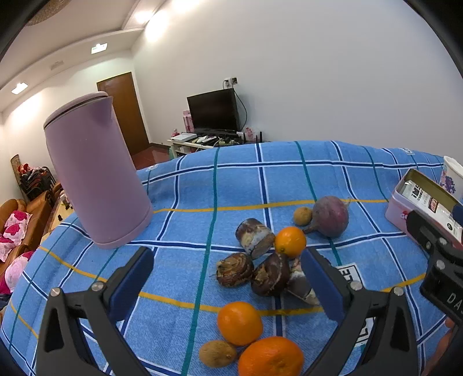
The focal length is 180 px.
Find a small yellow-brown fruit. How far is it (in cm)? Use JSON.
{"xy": [302, 215], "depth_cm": 21.5}
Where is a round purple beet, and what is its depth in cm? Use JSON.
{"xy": [330, 216], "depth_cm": 17.5}
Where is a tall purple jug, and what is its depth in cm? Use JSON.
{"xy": [95, 185], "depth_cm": 19.6}
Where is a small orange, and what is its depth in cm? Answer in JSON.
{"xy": [290, 242], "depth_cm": 16.9}
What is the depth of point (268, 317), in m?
0.13
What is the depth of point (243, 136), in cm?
151.8
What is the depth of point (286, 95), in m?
1.20
